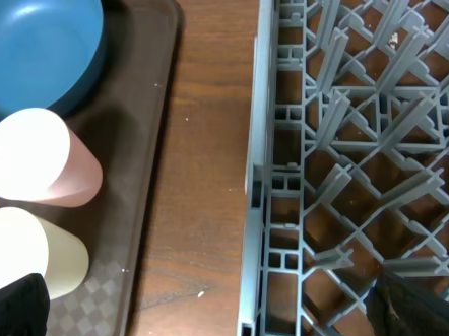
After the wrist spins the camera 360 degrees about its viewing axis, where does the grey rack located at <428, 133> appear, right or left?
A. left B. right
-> B. right
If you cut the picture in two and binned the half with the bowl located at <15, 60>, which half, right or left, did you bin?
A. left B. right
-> A. left
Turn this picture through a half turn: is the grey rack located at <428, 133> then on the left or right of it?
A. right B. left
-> B. left
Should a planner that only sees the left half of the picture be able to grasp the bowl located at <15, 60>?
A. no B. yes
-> B. yes
